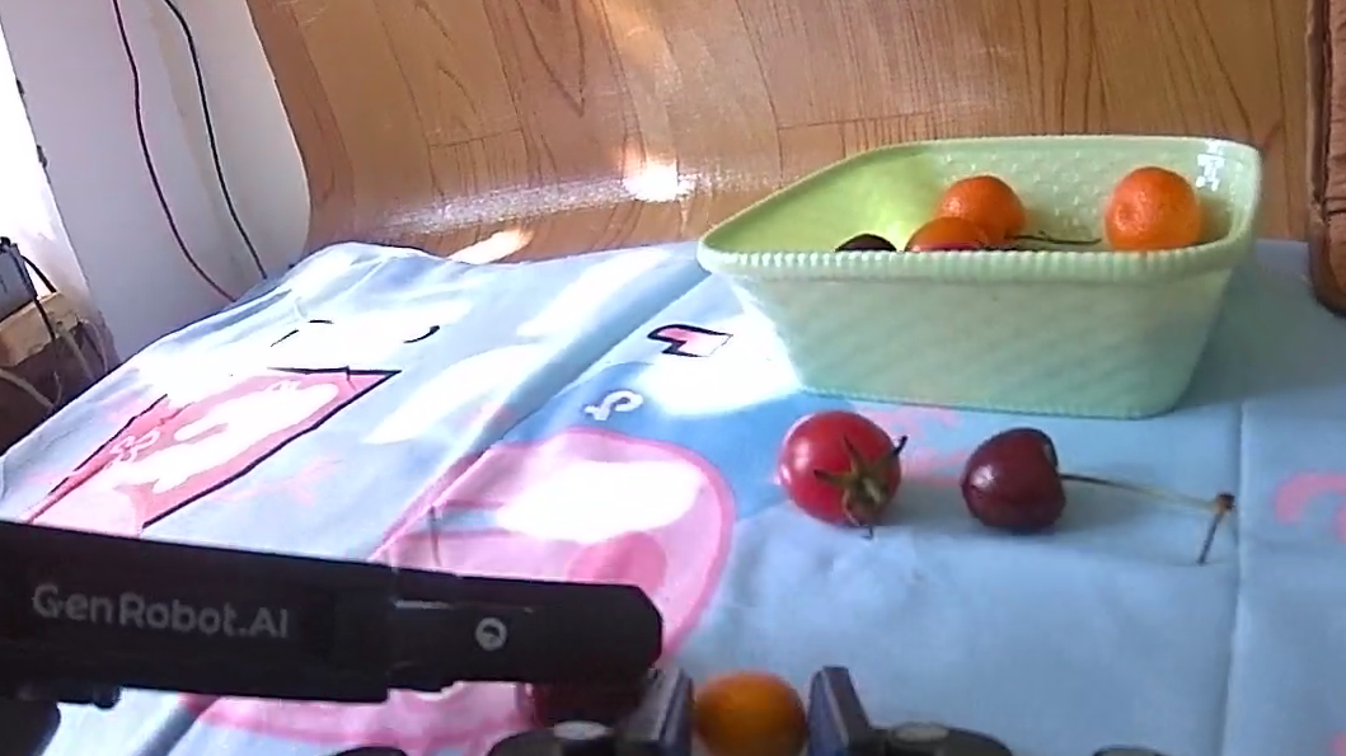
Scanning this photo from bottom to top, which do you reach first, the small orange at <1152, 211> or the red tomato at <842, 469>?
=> the red tomato
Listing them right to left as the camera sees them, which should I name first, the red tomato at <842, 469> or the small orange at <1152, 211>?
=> the small orange
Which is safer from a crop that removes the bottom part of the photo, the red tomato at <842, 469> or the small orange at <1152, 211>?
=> the small orange
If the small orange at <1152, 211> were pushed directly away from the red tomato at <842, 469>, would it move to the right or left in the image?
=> right
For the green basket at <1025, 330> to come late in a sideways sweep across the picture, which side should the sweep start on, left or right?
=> left
